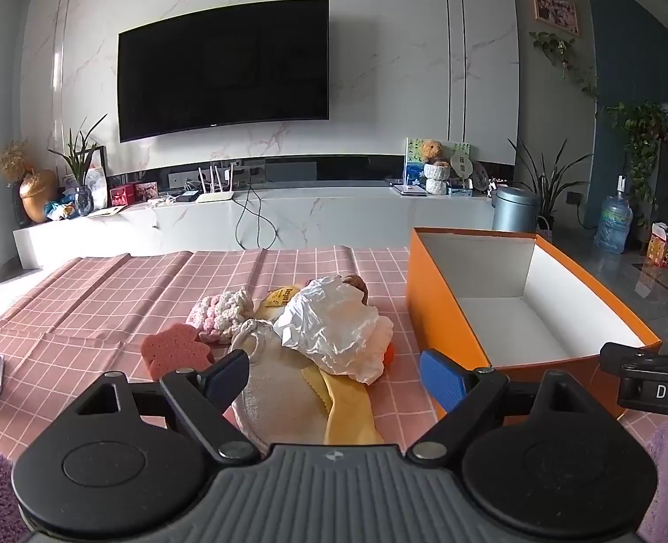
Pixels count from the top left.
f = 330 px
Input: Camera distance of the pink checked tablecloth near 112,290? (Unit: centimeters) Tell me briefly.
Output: The z-distance from the camera to the pink checked tablecloth near 112,290 is 51.8 centimeters.
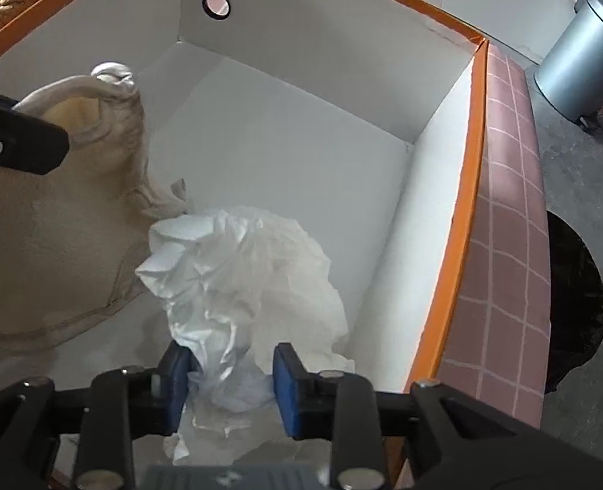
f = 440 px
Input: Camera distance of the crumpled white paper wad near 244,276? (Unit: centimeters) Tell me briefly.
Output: The z-distance from the camera to the crumpled white paper wad near 244,276 is 13.6 centimeters.
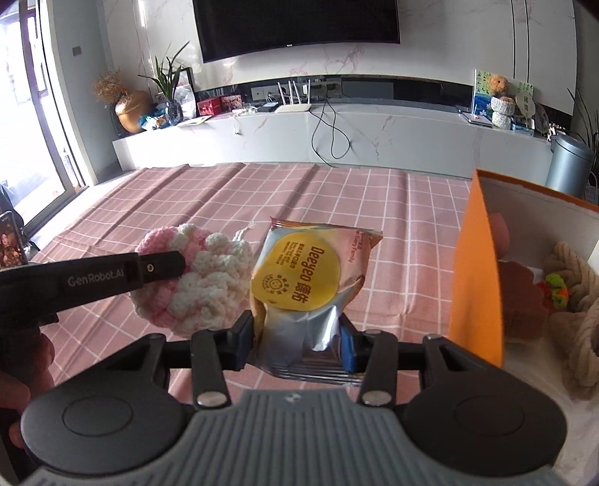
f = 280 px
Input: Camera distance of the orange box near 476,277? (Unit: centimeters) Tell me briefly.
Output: The z-distance from the camera to the orange box near 476,277 is 18.0 centimeters.
